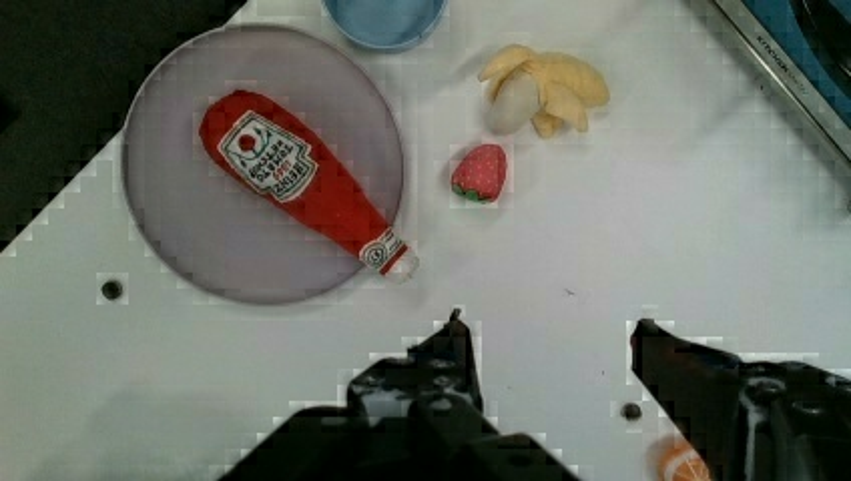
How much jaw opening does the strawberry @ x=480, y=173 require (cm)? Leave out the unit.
4.3
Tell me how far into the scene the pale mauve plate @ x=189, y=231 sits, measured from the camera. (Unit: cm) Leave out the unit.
54.9
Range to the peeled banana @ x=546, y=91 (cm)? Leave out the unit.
54.8
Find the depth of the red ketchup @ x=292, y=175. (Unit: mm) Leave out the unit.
521
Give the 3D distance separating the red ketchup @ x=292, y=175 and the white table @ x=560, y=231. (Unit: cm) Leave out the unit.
24.6
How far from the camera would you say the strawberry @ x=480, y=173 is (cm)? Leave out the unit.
54.7
